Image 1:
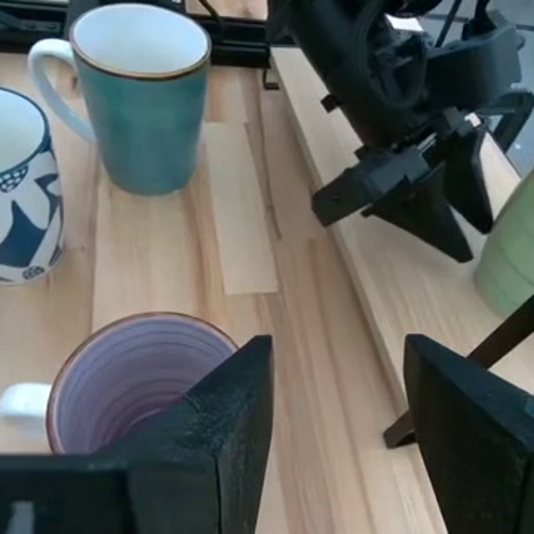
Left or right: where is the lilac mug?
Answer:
Left
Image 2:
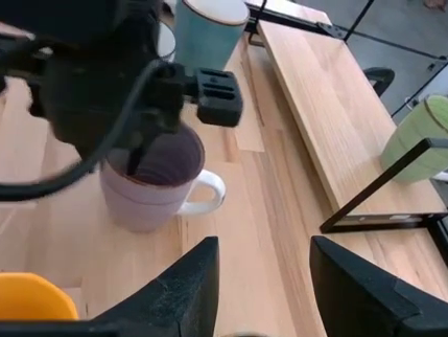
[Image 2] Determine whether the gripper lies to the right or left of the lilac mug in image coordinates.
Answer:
Right
